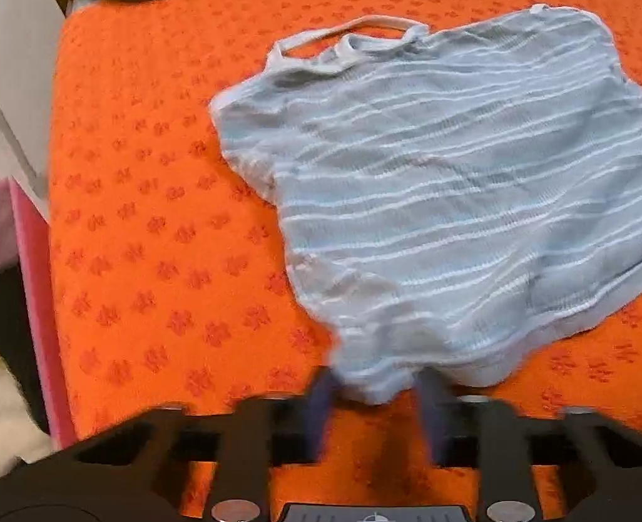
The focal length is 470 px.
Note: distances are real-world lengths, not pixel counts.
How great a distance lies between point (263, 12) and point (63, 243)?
0.25 metres

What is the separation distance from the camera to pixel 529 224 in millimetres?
198

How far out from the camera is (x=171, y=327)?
0.19m

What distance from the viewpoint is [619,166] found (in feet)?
0.70

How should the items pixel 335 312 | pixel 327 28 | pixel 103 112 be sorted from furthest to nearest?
1. pixel 327 28
2. pixel 103 112
3. pixel 335 312

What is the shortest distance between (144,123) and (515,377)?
10.00 inches

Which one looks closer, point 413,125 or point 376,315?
point 376,315

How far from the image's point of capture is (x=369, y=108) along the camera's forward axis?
239mm

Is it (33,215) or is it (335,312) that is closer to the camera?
(335,312)

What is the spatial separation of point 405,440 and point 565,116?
0.20m

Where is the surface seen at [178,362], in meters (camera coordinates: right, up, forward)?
(-0.058, -0.040, 0.180)

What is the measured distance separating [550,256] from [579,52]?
0.605 ft

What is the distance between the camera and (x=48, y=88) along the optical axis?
1.09m

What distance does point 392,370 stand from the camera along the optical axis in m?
0.16

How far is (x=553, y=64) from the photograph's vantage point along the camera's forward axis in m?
0.27

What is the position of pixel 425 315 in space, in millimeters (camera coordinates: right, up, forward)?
(37, -19, 164)

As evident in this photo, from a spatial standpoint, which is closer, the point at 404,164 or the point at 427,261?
the point at 427,261

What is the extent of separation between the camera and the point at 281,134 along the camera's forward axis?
0.24 meters

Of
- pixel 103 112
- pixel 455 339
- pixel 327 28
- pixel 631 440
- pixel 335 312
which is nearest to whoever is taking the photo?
pixel 631 440

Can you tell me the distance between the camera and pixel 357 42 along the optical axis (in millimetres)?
279

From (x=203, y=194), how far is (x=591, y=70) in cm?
25.3

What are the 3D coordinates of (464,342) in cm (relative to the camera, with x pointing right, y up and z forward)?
(4.9, -2.8, 15.6)

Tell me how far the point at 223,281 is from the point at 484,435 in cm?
14.2
